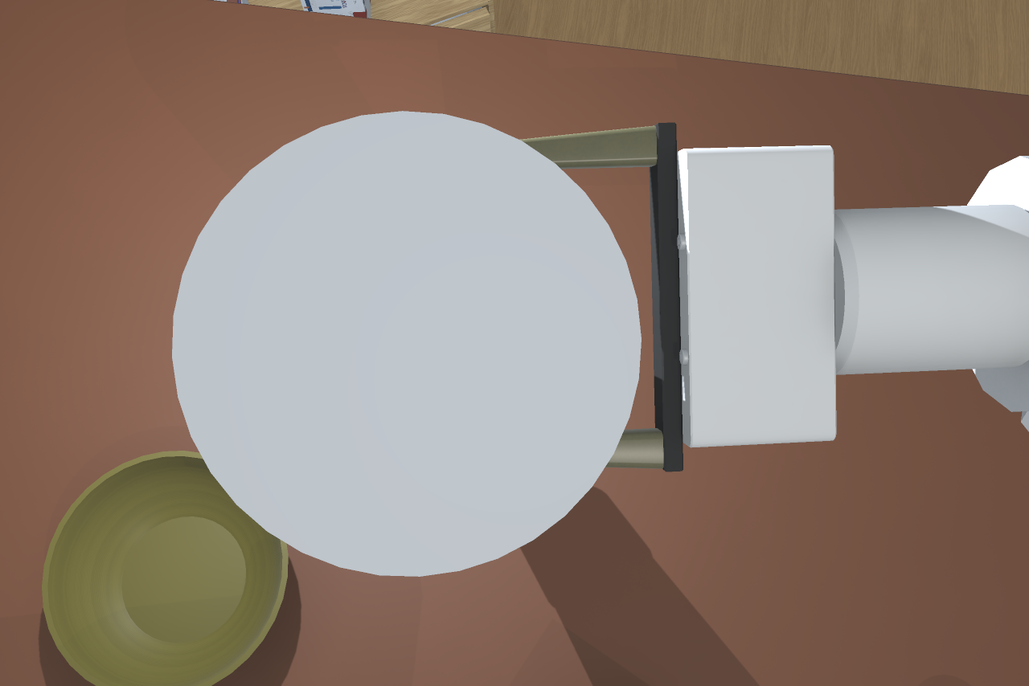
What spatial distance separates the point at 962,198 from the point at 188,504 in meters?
0.48

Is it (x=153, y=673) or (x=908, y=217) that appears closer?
(x=908, y=217)

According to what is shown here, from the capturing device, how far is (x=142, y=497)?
1.939 feet

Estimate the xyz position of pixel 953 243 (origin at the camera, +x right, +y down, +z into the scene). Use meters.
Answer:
(0.128, -0.029, 0.319)

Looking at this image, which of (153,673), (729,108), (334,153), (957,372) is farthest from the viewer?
(729,108)

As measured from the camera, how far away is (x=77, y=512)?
0.57 meters

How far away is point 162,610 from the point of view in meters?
0.58

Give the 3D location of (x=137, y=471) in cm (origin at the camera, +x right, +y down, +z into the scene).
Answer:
(-20.1, 6.9, 58.1)

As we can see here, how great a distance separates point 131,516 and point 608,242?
48.1 centimetres

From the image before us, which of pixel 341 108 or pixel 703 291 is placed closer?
pixel 703 291

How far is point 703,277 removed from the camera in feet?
1.04

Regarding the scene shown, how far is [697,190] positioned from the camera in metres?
0.32

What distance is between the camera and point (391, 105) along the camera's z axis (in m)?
0.69

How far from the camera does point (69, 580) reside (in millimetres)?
569

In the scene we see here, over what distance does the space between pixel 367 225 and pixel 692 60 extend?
55.7 cm

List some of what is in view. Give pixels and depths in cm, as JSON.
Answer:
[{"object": "bottle", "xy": [406, 344], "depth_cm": 17.7}]

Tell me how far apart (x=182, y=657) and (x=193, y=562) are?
0.164ft

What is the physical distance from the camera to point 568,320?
7.07 inches
